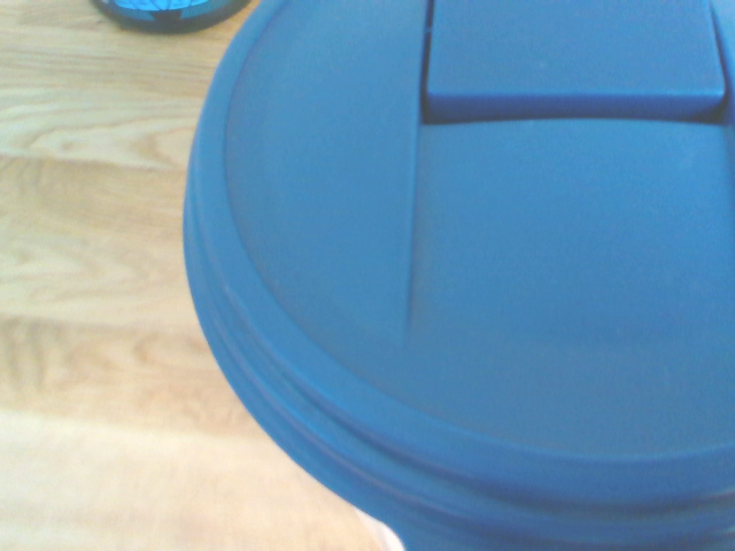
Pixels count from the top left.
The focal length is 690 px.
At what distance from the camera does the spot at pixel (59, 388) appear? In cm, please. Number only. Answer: 34.2
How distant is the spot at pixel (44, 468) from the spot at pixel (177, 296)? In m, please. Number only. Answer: 0.100
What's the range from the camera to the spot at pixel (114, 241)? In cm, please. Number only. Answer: 37.6
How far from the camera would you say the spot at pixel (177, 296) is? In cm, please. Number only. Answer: 36.0
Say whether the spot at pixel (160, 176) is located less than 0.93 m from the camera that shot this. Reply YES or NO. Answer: YES
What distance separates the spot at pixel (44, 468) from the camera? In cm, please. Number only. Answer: 32.6
